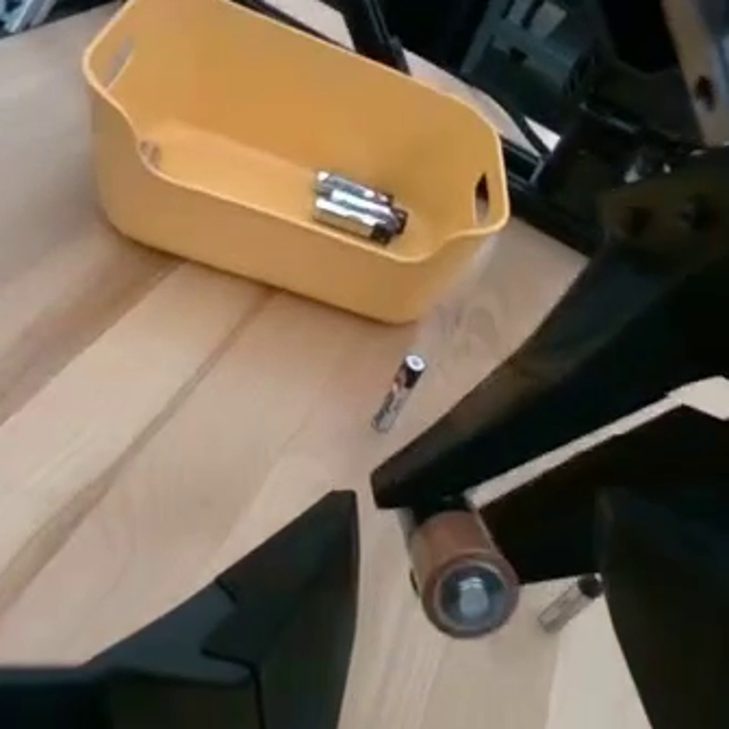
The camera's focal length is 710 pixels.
Query: What's the remaining forward stroke to the small battery seen at (x=411, y=369)?
Result: ~7.6 inches
Query: What lateral correction lines the TCP up with the small battery seen at (x=411, y=369)?
Result: left: 0.3 inches
